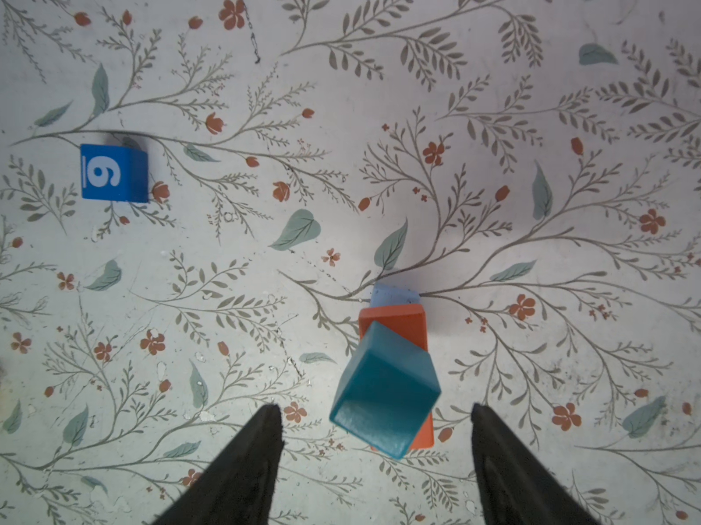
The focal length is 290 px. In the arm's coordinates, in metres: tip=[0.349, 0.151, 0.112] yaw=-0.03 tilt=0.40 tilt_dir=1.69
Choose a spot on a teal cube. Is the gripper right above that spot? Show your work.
Teal cube: pixel (389, 389)
Spot straight below the gripper: (373, 418)
Error right in the image ≈ 0.006 m
Error up in the image ≈ 0.009 m
Image right, in the arm's axes = (cos(yaw), sin(yaw)) = (cos(-0.03), sin(-0.03)) = (1.000, -0.030)
Image up, in the arm's axes = (-sin(yaw), cos(yaw)) = (0.030, 1.000)
Move = error right × image right + error up × image up = 0.006 × (1.000, -0.030) + 0.009 × (0.030, 1.000) = (0.006, 0.009) m
Target = tip + move = (0.349, 0.151) + (0.006, 0.009) = (0.355, 0.160) m
Length of the move = √(0.006² + 0.009²) = 0.011 m
Lined up (within 0.02 m)? 0.011 < 0.02, so yes
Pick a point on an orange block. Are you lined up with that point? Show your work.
Orange block: pixel (404, 318)
Spot straight below the gripper: (373, 418)
Error right in the image ≈ 0.011 m
Error up in the image ≈ 0.022 m
Image right, in the arm's axes = (cos(yaw), sin(yaw)) = (cos(-0.03), sin(-0.03)) = (1.000, -0.030)
Image up, in the arm's axes = (-sin(yaw), cos(yaw)) = (0.030, 1.000)
Move = error right × image right + error up × image up = 0.011 × (1.000, -0.030) + 0.022 × (0.030, 1.000) = (0.012, 0.022) m
Target = tip + move = (0.349, 0.151) + (0.012, 0.022) = (0.361, 0.173) m
Length of the move = √(0.012² + 0.022²) = 0.025 m
Lined up (within 0.02 m)? 0.025 ≥ 0.02, so no
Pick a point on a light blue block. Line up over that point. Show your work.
Light blue block: pixel (115, 166)
Spot straight below the gripper: (373, 418)
Error right in the image ≈ -0.156 m
Error up in the image ≈ 0.094 m
Image right, in the arm's axes = (cos(yaw), sin(yaw)) = (cos(-0.03), sin(-0.03)) = (1.000, -0.030)
Image up, in the arm's axes = (-sin(yaw), cos(yaw)) = (0.030, 1.000)
Move = error right × image right + error up × image up = -0.156 × (1.000, -0.030) + 0.094 × (0.030, 1.000) = (-0.153, 0.099) m
Target = tip + move = (0.349, 0.151) + (-0.153, 0.099) = (0.196, 0.250) m
Length of the move = √((-0.153)² + 0.099²) = 0.182 m
Lined up already (within 0.02 m)? 0.182 ≥ 0.02, so no
